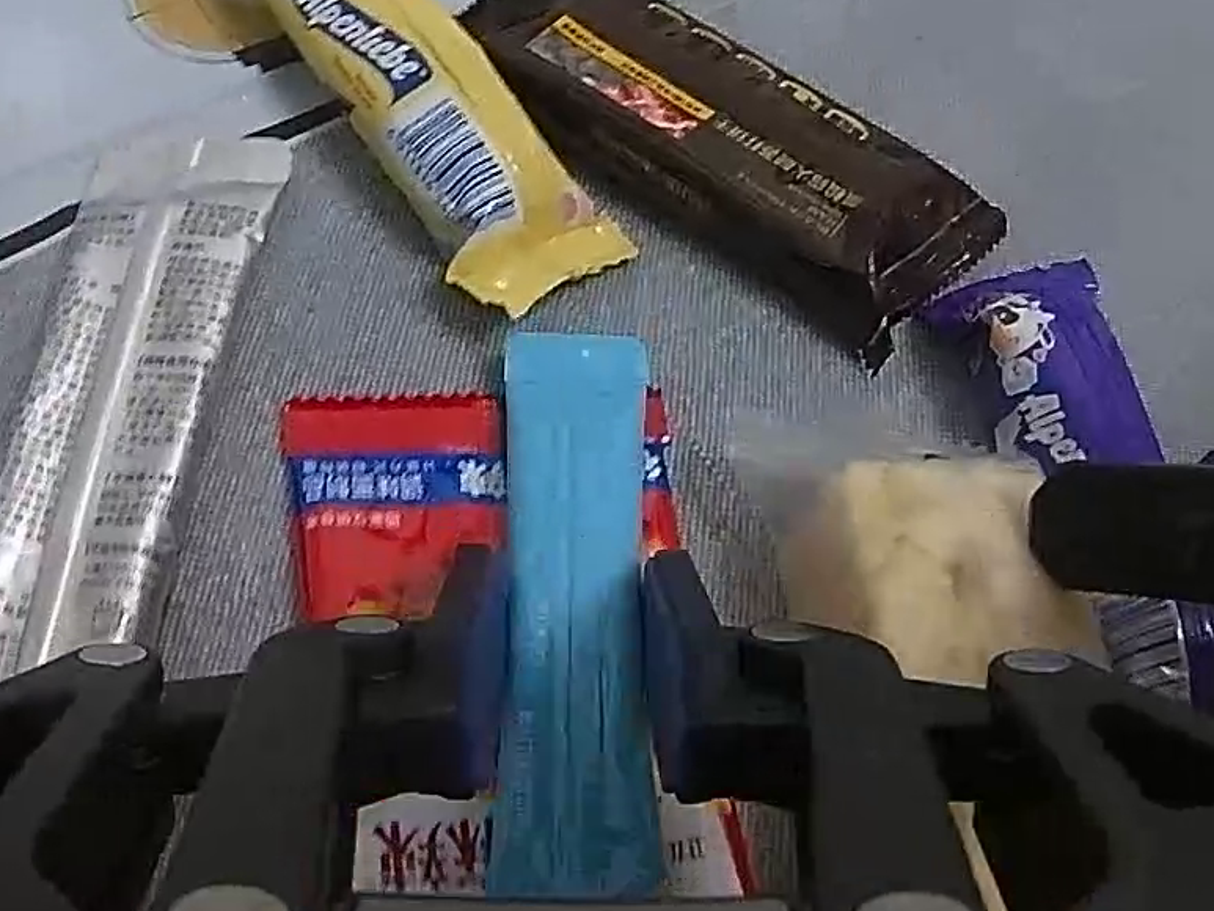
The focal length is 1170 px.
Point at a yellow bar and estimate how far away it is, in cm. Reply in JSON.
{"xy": [407, 101], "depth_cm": 21.2}
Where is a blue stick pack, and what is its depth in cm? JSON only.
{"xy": [572, 594], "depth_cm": 15.3}
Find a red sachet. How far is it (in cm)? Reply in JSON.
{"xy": [377, 509], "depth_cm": 17.6}
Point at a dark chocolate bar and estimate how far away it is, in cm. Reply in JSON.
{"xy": [738, 148], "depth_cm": 22.8}
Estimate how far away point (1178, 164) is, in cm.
26.1
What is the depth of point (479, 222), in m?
0.21
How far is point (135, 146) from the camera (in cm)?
22.4
